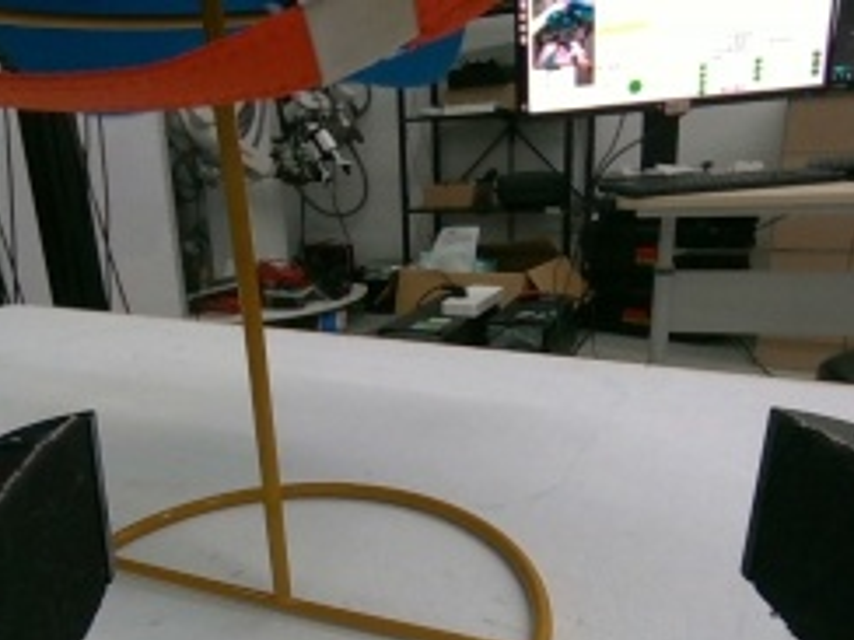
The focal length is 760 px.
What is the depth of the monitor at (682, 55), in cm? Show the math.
Real size ≈ 52.8 cm
Edges: (526, 55), (827, 55)
Size in pixels = 827 − 526 = 301 px
Depth = focal length × real size ÷ size in pixels = 760 × 52.8 ÷ 301 = 133.3 cm
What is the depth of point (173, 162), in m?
2.869
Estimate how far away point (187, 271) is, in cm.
297.2
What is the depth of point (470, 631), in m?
0.218
